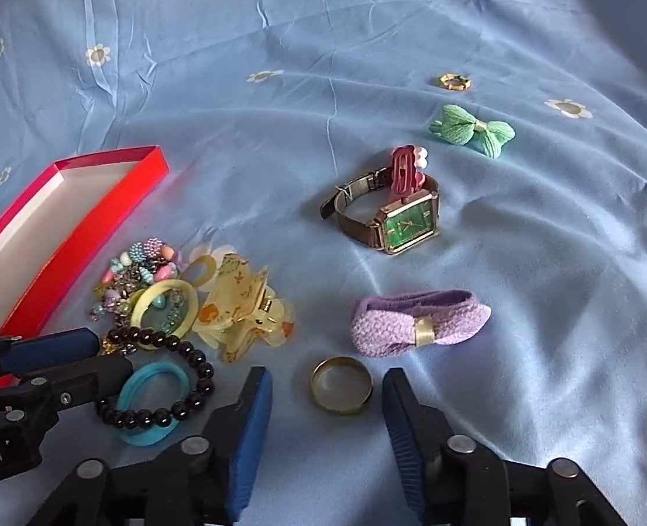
[INFO] distance camera to point [385, 202]: 0.20m
[INFO] point [532, 198] z-depth: 0.17m
[INFO] point [391, 487]/point [551, 467] farther from lens: point [391, 487]
[INFO] closer one (point [479, 320], point [527, 81]): point [479, 320]
[INFO] point [98, 454] observed depth: 0.12m
